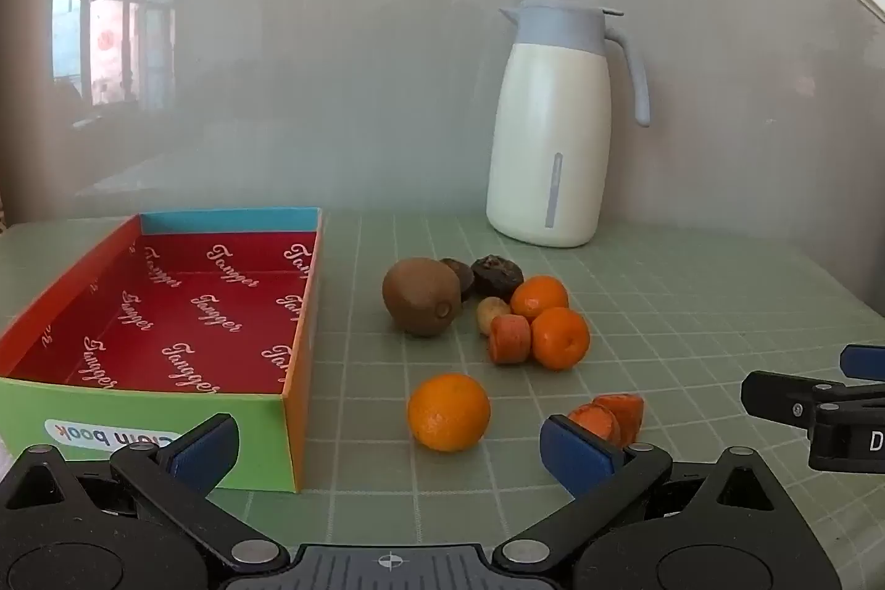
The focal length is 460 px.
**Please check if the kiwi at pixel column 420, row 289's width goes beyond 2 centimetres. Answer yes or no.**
yes

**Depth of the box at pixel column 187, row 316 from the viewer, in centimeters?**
32.0 centimetres

